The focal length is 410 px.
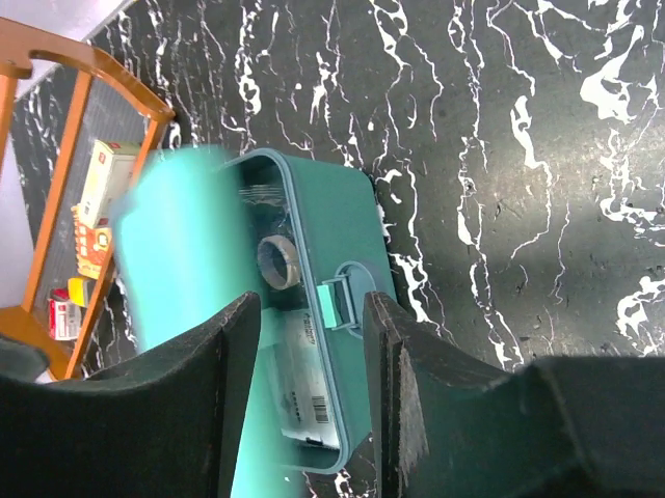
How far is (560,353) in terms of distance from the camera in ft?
0.976

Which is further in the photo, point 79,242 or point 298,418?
point 79,242

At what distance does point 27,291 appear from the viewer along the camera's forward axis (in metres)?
0.699

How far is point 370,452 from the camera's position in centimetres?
39.4

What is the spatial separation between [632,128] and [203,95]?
1.339 ft

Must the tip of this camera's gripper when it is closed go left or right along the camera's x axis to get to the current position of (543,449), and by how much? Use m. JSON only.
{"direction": "right", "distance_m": 0.028}

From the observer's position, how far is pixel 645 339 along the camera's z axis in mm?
270

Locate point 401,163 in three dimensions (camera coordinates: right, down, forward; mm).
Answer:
(58, -76, 347)

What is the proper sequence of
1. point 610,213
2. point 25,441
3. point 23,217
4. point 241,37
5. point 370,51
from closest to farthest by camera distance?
point 25,441
point 610,213
point 370,51
point 241,37
point 23,217

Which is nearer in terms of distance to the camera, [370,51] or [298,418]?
[298,418]

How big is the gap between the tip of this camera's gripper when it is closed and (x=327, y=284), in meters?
0.102

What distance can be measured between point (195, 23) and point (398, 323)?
479 mm

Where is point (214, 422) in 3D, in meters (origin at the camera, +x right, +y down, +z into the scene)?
(-0.027, 0.038, 0.091)

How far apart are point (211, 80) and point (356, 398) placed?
0.375 meters

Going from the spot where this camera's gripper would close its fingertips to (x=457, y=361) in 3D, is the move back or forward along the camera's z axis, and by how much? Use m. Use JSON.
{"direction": "back", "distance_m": 0.068}

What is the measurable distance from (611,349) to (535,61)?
0.208m

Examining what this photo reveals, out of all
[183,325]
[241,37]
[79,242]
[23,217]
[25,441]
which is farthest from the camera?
[23,217]

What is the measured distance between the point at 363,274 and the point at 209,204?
10.0 cm

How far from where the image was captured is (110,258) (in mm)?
559

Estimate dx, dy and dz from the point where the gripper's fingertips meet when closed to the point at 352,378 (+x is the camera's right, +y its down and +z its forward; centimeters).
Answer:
(2.1, 6.5, 11.7)

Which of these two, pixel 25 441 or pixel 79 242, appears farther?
pixel 79 242

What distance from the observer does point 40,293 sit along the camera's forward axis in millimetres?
694

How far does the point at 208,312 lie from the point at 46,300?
0.627 m

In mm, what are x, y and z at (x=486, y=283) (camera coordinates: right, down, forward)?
(121, 24, 321)

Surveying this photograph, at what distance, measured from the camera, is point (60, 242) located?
648mm

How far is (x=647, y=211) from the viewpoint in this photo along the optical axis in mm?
262

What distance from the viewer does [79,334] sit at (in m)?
0.652
